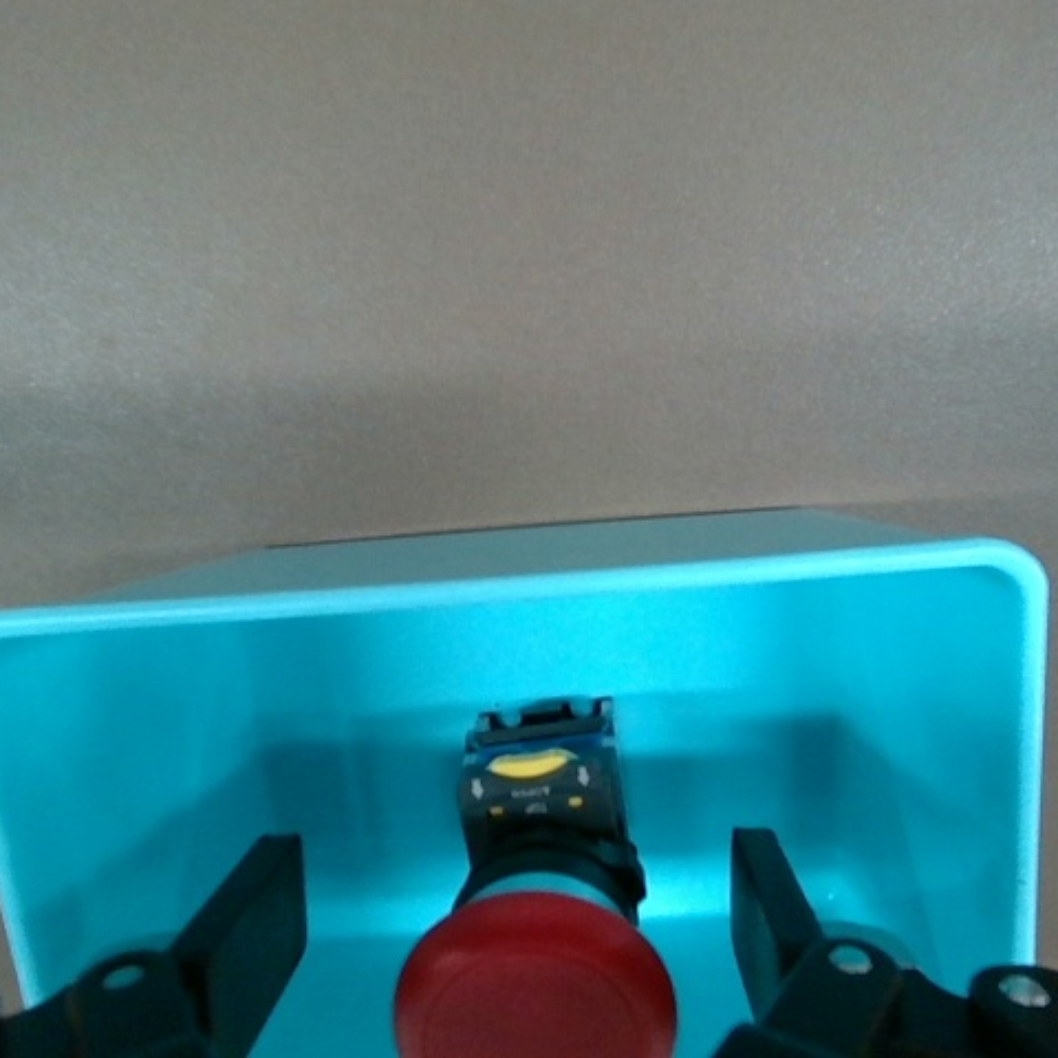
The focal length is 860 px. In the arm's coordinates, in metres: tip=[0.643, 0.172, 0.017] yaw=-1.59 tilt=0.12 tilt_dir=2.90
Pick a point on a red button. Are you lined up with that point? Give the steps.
Red button: pixel (530, 975)
Where the gripper would land: (530, 794)
Error right in the image ≈ 0.007 m
Error up in the image ≈ 0.017 m (measured parallel to the ground, though from here the point appears below the landing spot)
Image right, in the arm's axes = (cos(yaw), sin(yaw)) = (cos(-1.59), sin(-1.59)) = (-0.019, -1.000)
Image up, in the arm's axes = (-sin(yaw), cos(yaw)) = (1.000, -0.019)
Move = error right × image right + error up × image up = 0.007 × (-0.019, -1.000) + 0.017 × (1.000, -0.019) = (0.017, -0.007) m
New position = tip + move = (0.643, 0.172) + (0.017, -0.007) = (0.660, 0.165) m
Distance to move = √(0.017² + (-0.007)²) = 0.018 m
Lined up (within 0.02 m)? 0.018 < 0.02, so yes
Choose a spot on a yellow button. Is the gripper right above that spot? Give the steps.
Yellow button: pixel (514, 765)
Where the gripper would land: (530, 794)
Error right in the image ≈ 0.002 m
Error up in the image ≈ 0.026 m
Image right, in the arm's axes = (cos(yaw), sin(yaw)) = (cos(-1.59), sin(-1.59)) = (-0.019, -1.000)
Image up, in the arm's axes = (-sin(yaw), cos(yaw)) = (1.000, -0.019)
Move = error right × image right + error up × image up = 0.002 × (-0.019, -1.000) + 0.026 × (1.000, -0.019) = (0.026, -0.002) m
New position = tip + move = (0.643, 0.172) + (0.026, -0.002) = (0.669, 0.170) m
Distance to move = √(0.026² + (-0.002)²) = 0.026 m
Lined up (within 0.02 m)? 0.026 ≥ 0.02, so no
